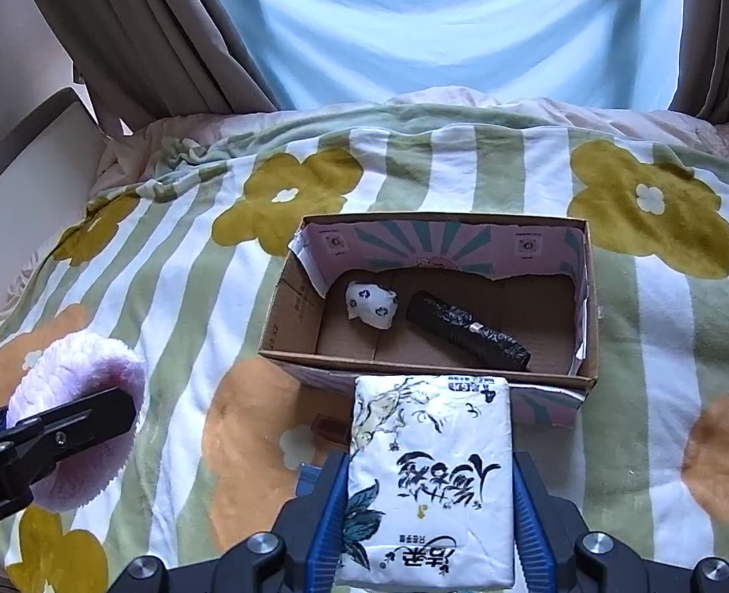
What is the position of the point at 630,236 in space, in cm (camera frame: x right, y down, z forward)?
(33.9, -9.0, 44.7)

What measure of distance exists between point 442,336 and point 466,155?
0.32 m

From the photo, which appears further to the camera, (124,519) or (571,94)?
(571,94)

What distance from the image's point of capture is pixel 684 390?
1.099 ft

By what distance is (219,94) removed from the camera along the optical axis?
97.3 cm

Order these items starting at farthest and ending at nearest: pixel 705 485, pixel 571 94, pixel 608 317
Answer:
pixel 571 94 → pixel 608 317 → pixel 705 485

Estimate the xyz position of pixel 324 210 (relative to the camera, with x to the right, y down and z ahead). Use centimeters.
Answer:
(-6.5, -13.5, 62.9)

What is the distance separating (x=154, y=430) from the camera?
48.4 centimetres

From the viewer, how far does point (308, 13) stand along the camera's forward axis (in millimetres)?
873

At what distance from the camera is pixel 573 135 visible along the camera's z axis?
57.2 cm

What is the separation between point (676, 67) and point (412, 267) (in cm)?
83.7

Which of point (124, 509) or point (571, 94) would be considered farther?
point (571, 94)

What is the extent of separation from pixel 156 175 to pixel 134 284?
43.2 centimetres

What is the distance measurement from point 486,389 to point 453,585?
5.5 centimetres

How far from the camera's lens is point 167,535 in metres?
0.39

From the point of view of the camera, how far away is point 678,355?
355 mm

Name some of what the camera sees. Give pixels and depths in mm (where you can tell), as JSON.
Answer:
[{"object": "open cardboard box", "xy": [426, 368]}, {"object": "white tissue pack", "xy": [432, 486], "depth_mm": 97}]

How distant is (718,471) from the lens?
27.3cm
